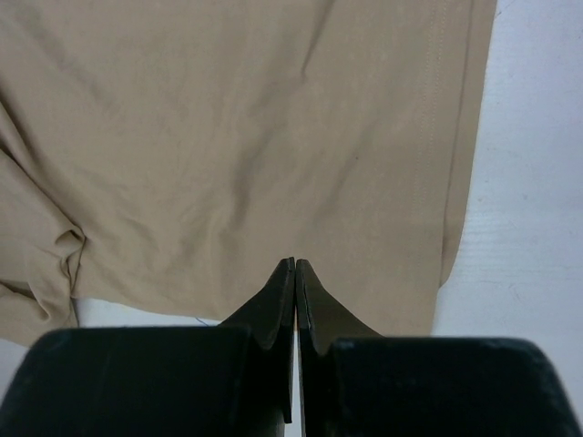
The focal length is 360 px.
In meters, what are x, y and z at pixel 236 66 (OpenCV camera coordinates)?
(-0.041, -0.104, 0.235)

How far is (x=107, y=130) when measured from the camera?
26.1 centimetres

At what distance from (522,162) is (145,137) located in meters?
0.26

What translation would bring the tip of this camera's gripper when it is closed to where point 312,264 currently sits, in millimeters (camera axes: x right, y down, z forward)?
(12, 12, 114)

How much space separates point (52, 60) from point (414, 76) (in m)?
0.25

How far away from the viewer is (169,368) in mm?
32

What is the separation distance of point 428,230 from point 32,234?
12.32 inches

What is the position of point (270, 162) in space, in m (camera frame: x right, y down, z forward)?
(-0.020, -0.043, 0.248)

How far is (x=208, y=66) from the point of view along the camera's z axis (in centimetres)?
23.8

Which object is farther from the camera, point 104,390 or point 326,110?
point 326,110

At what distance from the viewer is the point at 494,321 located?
0.833 ft

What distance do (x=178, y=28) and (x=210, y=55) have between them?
2.8 cm

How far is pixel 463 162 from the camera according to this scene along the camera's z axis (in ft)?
0.75

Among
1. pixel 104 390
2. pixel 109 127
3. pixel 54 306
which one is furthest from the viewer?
pixel 54 306

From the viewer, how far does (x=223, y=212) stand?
0.864 ft

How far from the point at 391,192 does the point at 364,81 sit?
73 mm

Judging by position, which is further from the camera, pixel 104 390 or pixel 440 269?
pixel 440 269

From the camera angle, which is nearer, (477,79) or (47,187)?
(477,79)

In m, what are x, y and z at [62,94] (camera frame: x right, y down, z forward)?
(-0.173, -0.095, 0.259)

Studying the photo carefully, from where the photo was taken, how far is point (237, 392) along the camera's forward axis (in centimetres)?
3.5

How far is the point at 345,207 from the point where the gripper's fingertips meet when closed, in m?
0.11

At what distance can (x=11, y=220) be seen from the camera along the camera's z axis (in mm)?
293

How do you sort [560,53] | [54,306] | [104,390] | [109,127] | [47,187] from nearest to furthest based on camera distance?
1. [104,390]
2. [560,53]
3. [109,127]
4. [47,187]
5. [54,306]

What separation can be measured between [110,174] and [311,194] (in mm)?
153

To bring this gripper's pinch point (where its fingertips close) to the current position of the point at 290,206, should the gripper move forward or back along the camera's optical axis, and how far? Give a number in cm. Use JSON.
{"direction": "forward", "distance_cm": 10.5}

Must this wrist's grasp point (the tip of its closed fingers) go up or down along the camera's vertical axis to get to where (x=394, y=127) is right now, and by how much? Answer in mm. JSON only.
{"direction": "up", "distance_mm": 80}

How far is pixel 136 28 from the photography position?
23.9cm
